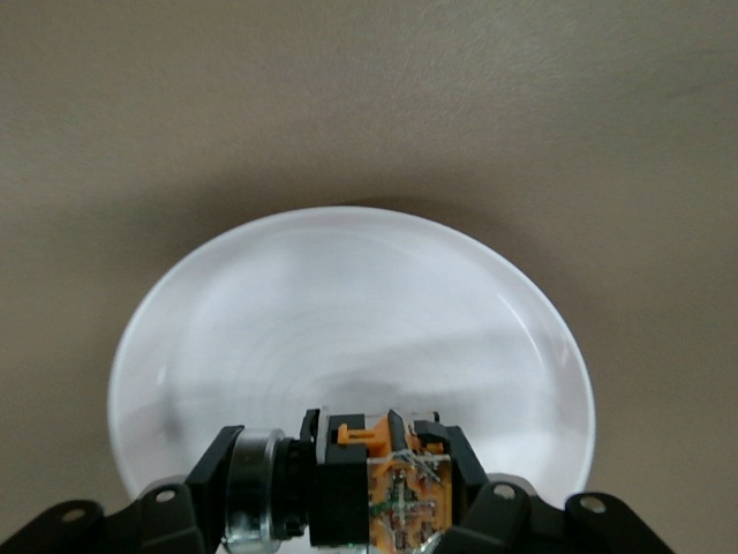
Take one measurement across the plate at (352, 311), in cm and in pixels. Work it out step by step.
Real span ≈ 17.0 cm
Edges: (119, 348), (582, 359)
Span in the image = √((582 - 119)² + (359 - 348)²) = 463 px
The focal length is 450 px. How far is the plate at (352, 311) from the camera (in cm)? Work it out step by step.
Distance = focal length · real span / span in the image = 450 · 17.0 / 463 = 16.5 cm
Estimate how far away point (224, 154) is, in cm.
15.6
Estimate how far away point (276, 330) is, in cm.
17.0
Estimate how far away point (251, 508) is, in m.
0.119
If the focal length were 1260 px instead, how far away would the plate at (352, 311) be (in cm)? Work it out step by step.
Distance = focal length · real span / span in the image = 1260 · 17.0 / 463 = 46.3 cm
